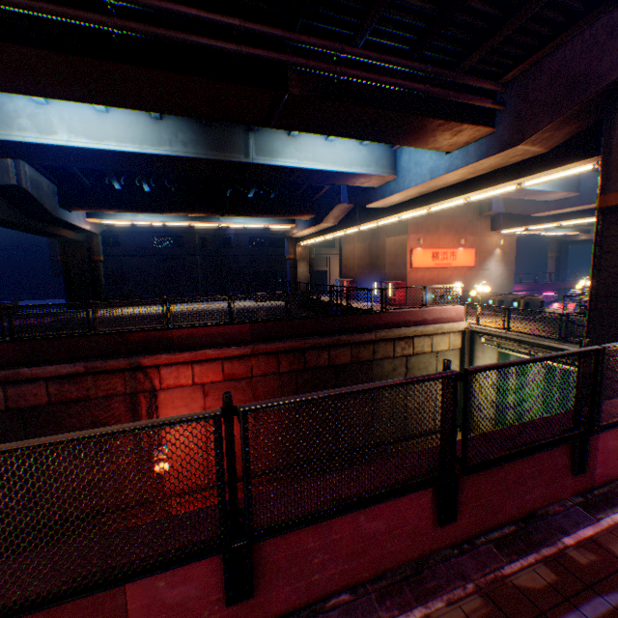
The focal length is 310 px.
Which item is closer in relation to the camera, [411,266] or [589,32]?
[589,32]

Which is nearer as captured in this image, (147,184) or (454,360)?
(454,360)

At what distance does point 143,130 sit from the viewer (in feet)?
37.9

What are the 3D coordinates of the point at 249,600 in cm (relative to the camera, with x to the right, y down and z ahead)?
(-54, 267, 283)

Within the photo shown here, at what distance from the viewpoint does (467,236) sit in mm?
27109

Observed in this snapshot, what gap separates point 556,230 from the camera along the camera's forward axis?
43.9 meters

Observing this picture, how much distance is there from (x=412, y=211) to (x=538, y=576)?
16.3 meters

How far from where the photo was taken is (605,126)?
8.00 m

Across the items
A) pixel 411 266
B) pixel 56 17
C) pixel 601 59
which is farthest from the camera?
pixel 411 266

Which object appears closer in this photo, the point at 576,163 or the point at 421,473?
the point at 421,473

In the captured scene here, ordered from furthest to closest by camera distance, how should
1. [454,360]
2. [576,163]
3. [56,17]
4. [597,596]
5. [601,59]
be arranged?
1. [454,360]
2. [576,163]
3. [601,59]
4. [56,17]
5. [597,596]

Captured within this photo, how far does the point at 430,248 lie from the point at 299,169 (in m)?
15.8

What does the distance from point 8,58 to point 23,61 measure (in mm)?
252

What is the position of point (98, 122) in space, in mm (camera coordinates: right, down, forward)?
(-7514, -6685, 11055)

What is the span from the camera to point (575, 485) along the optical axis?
14.4 feet

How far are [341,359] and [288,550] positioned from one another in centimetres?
1208

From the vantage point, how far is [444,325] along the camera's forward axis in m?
16.6

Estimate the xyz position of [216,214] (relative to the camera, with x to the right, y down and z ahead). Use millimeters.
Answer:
(-7265, -7417, 24344)

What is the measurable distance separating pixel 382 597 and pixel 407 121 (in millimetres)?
11114

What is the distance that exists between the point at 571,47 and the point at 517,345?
1097 centimetres

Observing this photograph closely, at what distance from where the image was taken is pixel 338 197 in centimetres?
2177

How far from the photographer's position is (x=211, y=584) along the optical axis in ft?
8.82

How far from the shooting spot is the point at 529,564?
11.3ft
